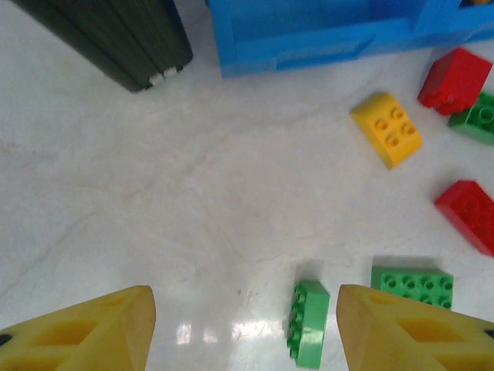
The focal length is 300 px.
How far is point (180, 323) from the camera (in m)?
0.276
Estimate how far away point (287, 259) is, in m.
0.275
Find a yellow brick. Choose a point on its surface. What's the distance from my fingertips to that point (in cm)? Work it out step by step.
Where the fingertips would meet: pixel (245, 301), depth ≈ 9.3 cm
Yellow brick: pixel (381, 117), depth ≈ 25.4 cm
Ahead = object depth - fingertip depth = 25.4 - 9.3 = 16.1 cm
Right of the fingertips ≈ 11.6 cm
Down from the fingertips ≈ -9.3 cm
Straight-line distance = √(ahead² + right² + down²) = √(16.1² + 11.6² + (-9.3)²) = 21.9 cm
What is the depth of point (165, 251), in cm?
27.4
